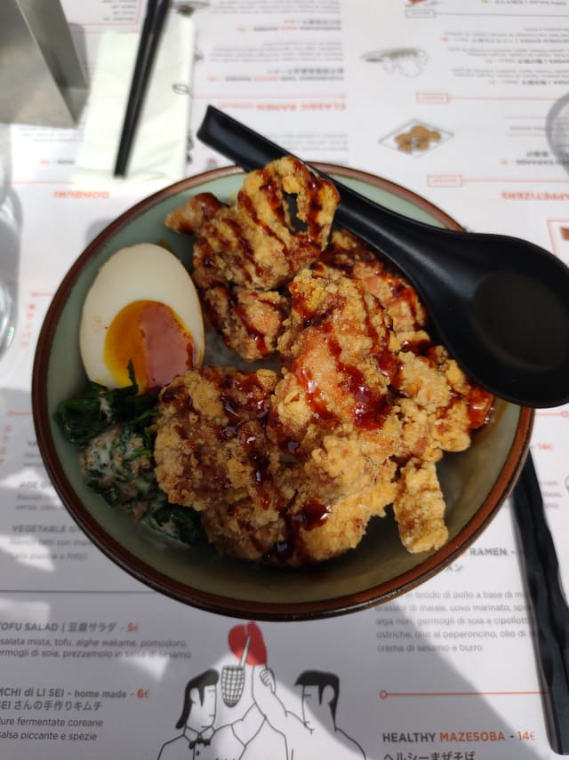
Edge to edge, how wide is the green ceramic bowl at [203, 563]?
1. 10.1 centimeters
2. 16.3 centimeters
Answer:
2. 16.3 centimeters
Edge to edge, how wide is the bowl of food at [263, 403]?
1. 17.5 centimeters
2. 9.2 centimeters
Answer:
1. 17.5 centimeters
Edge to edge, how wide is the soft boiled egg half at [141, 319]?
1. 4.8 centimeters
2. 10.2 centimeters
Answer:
1. 4.8 centimeters
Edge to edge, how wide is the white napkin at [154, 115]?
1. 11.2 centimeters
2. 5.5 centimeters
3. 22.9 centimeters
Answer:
2. 5.5 centimeters
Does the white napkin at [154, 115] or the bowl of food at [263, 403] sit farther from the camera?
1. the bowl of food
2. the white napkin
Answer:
2. the white napkin
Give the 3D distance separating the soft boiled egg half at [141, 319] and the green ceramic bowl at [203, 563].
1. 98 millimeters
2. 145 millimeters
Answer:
1. 98 millimeters
